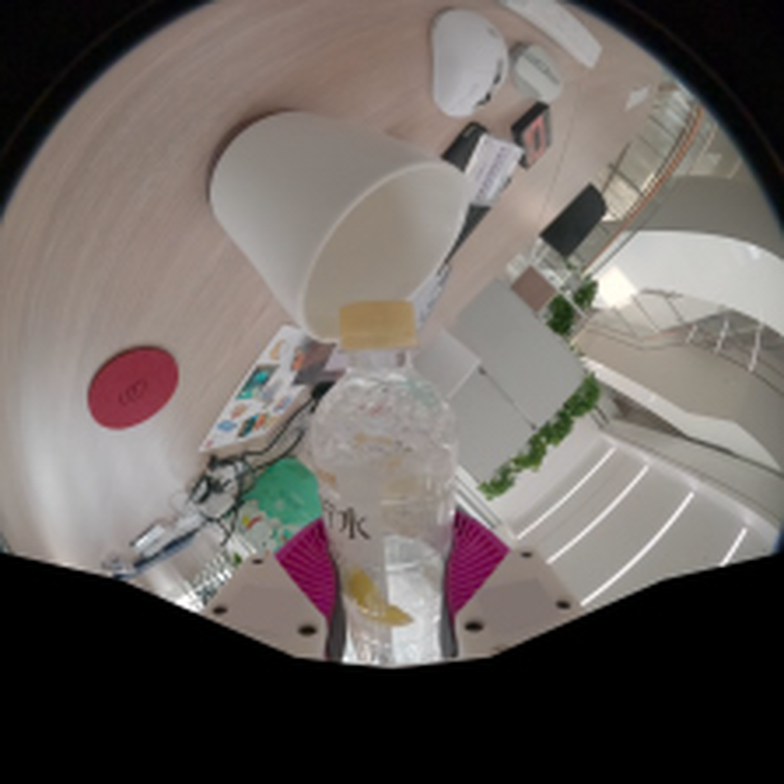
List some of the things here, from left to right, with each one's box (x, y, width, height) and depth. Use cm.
1. white cup: [210, 112, 259, 231]; 7.5 cm
2. green round object: [242, 458, 80, 88]; 62.5 cm
3. green plant: [546, 294, 32, 42]; 276.9 cm
4. green plant: [574, 280, 24, 32]; 259.5 cm

